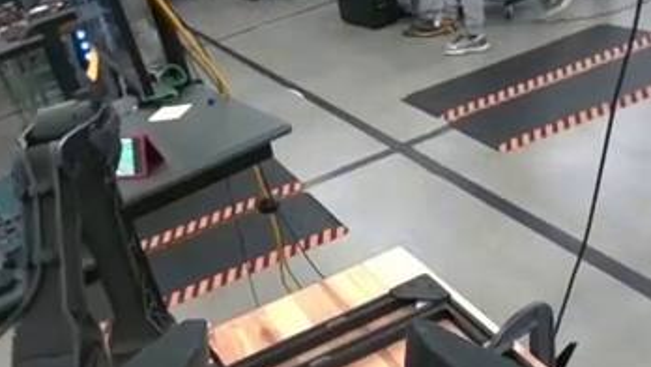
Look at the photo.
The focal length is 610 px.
range to pixel [541, 210]: 2.55 m
distance between pixel [472, 122] and pixel [4, 358]: 2.55 m
pixel [462, 23] z-depth: 4.95 m
far object pixel [171, 118] vs pixel [569, 139]: pixel [569, 139]
pixel [472, 122]-pixel [4, 358] closer to camera: pixel [4, 358]
depth at pixel [375, 210]: 2.78 m
Distance (pixel [375, 210], pixel [171, 118]): 1.58 m
direct distance pixel [569, 139]–pixel [541, 210]: 0.64 m
